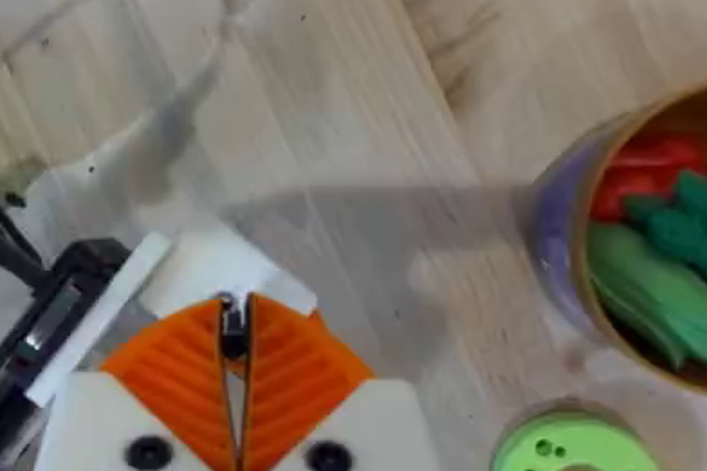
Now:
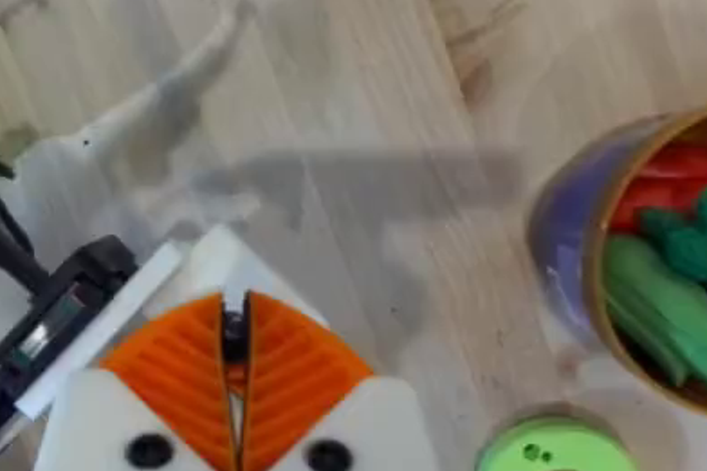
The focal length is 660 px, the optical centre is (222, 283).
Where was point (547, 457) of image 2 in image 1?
[560, 452]
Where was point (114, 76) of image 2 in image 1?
[115, 105]
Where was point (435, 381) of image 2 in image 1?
[442, 383]
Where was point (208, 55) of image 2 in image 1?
[202, 79]
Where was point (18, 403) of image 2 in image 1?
[30, 394]
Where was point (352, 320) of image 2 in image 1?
[356, 326]
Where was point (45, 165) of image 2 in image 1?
[53, 190]
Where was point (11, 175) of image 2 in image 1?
[23, 205]
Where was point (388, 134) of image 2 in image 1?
[379, 143]
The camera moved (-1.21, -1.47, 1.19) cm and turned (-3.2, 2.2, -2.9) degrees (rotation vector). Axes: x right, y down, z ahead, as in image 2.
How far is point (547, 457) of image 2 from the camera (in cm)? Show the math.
In image 1: (560, 452)
Lens distortion: small
With the camera's turn undone = (560, 452) rotated by (3.2, -2.2, 2.9) degrees = (517, 426)
Parallax in y = 426 - 457 = -31 px
Pixels from centre = 426 - 283 = 143 px
Depth = (focal length * move down - pixels from centre * move ahead) / parallax = (660 * (-1.47) - 143 * 1.19) / (-31) = (-970.2 - 170.17) / (-31) = -1140.37 / (-31) = 36.8 cm
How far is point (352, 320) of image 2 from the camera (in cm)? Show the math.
In image 1: (356, 326)
Lens distortion: small
With the camera's turn undone = (356, 326) rotated by (3.2, -2.2, 2.9) degrees = (328, 295)
Parallax in y = 295 - 320 = -25 px
Pixels from centre = 295 - 283 = 12 px
Depth = (focal length * move down - pixels from centre * move ahead) / parallax = (660 * (-1.47) - 12 * 1.19) / (-25) = (-970.2 - 14.28) / (-25) = -984.48 / (-25) = 39.4 cm
